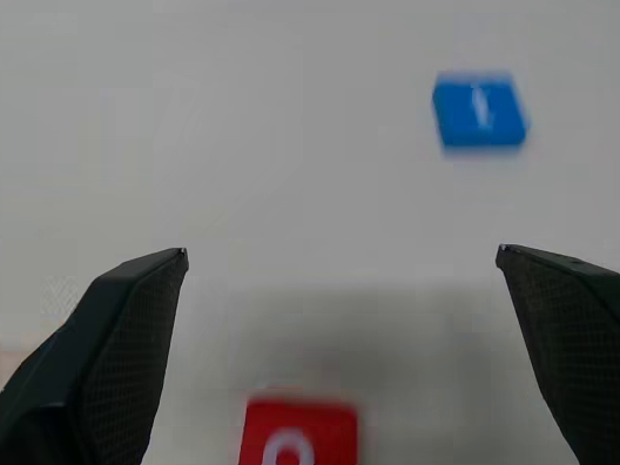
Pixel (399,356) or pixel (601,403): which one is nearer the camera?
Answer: Pixel (601,403).
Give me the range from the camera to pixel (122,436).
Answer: About 7 cm.
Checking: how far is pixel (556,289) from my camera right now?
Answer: About 8 cm.
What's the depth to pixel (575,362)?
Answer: About 8 cm.
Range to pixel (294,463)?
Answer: About 11 cm.
